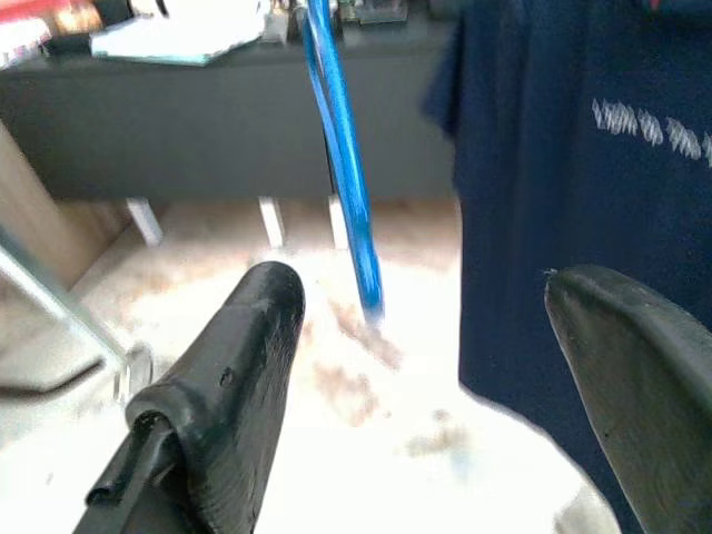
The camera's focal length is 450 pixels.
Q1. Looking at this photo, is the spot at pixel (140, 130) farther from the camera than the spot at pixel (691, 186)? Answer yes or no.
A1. Yes

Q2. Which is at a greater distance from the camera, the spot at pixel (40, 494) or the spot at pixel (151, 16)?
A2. spot at pixel (151, 16)

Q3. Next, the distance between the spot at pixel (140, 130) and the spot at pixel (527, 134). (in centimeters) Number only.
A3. 84.2

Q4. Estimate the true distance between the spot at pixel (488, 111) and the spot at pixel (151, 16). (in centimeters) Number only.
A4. 107.4

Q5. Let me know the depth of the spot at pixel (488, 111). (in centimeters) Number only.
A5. 41.2

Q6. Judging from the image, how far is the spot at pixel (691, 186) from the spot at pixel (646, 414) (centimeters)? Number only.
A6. 30.4

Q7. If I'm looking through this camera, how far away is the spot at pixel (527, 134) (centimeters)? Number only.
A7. 38.3

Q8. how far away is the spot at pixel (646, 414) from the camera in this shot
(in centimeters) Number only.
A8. 7.0

